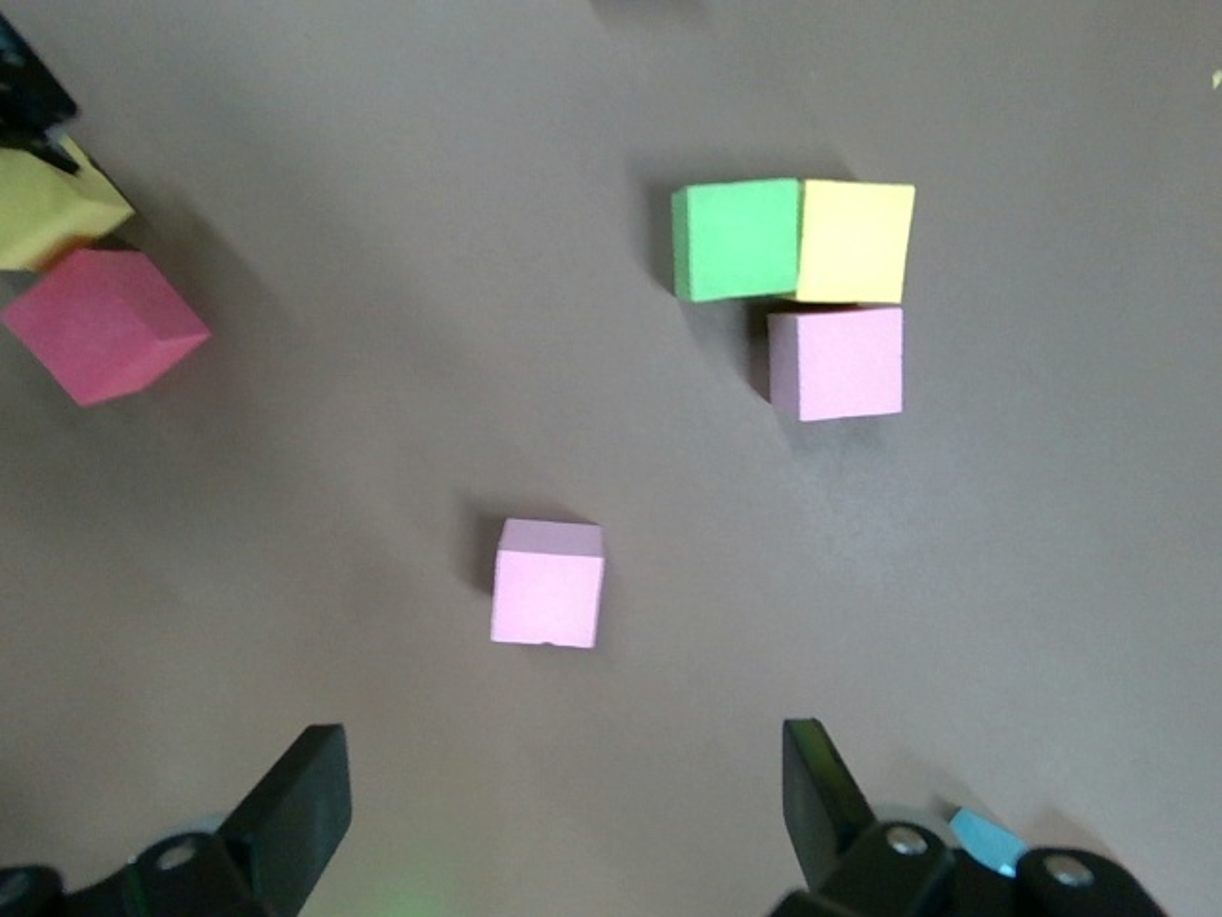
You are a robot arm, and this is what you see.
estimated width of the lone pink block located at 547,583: 63 millimetres
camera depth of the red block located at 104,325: 387 millimetres
